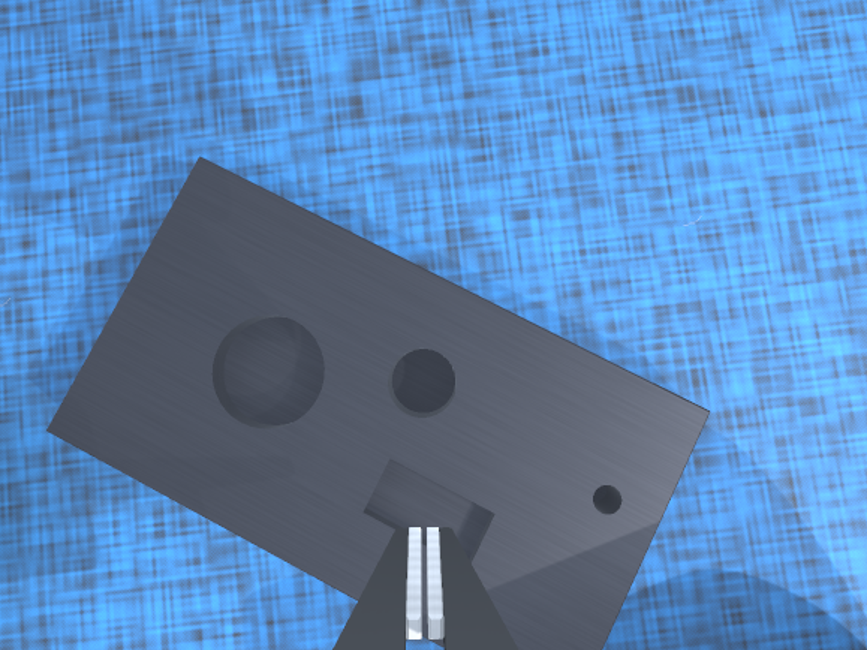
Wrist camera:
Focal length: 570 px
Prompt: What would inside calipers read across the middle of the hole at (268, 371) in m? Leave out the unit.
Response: 0.030

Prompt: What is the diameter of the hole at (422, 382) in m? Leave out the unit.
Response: 0.018

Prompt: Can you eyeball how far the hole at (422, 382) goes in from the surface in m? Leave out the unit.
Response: 0.013

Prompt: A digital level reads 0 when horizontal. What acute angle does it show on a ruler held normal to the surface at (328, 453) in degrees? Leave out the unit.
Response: 90

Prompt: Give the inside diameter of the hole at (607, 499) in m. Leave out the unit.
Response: 0.007

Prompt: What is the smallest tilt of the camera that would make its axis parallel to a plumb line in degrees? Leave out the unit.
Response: 3

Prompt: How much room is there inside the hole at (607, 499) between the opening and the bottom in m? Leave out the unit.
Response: 0.013

